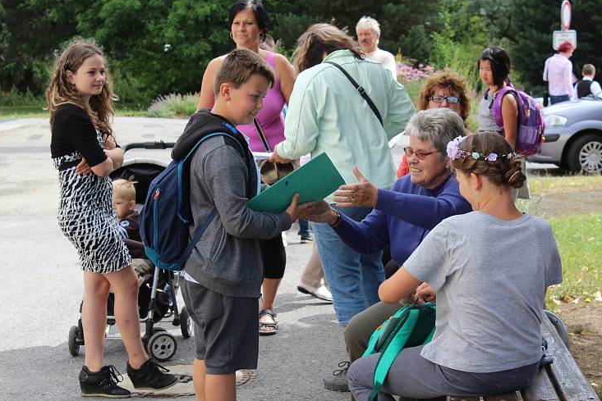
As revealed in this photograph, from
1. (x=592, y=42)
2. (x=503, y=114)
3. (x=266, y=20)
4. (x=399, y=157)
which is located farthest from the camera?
(x=592, y=42)

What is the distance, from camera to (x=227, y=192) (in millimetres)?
6535

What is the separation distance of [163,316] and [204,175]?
3.87m

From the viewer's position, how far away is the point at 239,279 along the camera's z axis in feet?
22.2

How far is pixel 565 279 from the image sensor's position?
1282cm

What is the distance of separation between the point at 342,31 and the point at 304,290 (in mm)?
3553

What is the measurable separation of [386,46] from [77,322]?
55.7 metres

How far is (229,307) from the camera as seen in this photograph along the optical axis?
22.3 ft

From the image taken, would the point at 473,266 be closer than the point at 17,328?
Yes

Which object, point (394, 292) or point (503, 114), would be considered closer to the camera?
point (394, 292)

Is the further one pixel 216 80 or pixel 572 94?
pixel 572 94

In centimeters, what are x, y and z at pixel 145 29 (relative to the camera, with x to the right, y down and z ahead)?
(-695, -769, 6990)

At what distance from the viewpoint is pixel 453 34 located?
70.0m

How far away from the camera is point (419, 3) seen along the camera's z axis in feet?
219

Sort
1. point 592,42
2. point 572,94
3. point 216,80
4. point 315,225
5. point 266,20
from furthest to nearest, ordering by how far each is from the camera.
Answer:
point 592,42 → point 572,94 → point 266,20 → point 315,225 → point 216,80

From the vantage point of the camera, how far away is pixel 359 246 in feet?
25.4

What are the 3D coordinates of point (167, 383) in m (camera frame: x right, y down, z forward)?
(-0.77, 1.06, 9.03)

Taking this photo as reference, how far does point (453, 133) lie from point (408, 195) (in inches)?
17.6

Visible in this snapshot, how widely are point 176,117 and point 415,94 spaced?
9.74 metres

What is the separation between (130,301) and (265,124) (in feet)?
8.57

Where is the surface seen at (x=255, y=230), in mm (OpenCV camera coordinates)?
(-195, 125, 6601)

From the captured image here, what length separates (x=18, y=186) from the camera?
895 inches

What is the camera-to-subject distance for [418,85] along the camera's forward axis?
4110 centimetres
